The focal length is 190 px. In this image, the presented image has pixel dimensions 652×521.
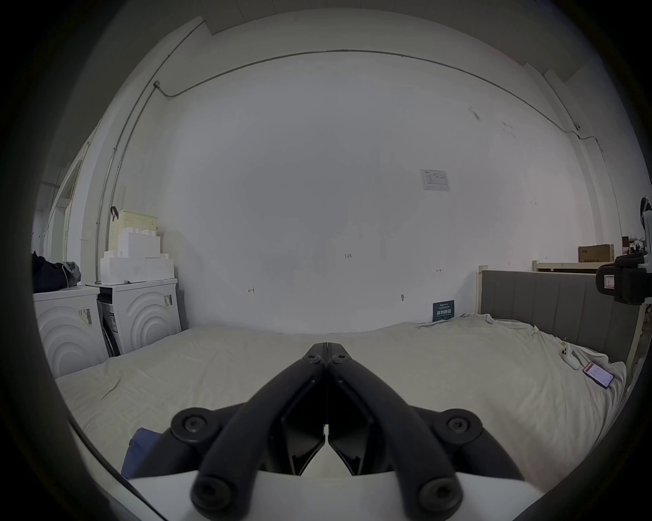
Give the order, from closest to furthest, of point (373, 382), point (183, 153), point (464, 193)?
point (373, 382), point (464, 193), point (183, 153)

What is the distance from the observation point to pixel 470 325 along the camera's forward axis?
2.812 ft

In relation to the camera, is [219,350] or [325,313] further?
[325,313]

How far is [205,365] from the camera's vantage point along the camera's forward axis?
62.1 centimetres

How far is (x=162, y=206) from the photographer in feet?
4.132

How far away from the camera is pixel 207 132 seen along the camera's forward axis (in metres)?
1.229

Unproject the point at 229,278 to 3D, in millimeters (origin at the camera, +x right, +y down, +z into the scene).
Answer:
(-665, 121, 1213)

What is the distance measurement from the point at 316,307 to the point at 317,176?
2.780ft

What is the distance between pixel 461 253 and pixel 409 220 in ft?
1.519

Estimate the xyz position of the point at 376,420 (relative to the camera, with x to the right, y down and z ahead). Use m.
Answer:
(0.017, 0.054, 0.049)

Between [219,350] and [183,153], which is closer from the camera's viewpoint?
[219,350]

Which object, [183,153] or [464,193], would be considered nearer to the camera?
[464,193]

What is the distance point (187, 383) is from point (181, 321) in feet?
3.401

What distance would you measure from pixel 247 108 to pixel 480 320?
7.637 feet

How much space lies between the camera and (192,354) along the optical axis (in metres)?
0.689

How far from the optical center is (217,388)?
48.2 cm

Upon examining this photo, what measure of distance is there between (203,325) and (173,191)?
3.831 ft

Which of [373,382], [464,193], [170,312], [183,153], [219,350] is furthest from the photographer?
[183,153]

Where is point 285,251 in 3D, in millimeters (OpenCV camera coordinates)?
(-261, -58, 1194)

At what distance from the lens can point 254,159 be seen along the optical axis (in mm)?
1207

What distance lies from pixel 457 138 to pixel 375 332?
165.3 centimetres

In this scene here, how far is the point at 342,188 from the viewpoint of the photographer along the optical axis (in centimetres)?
118.0

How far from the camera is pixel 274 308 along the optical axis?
1190 millimetres
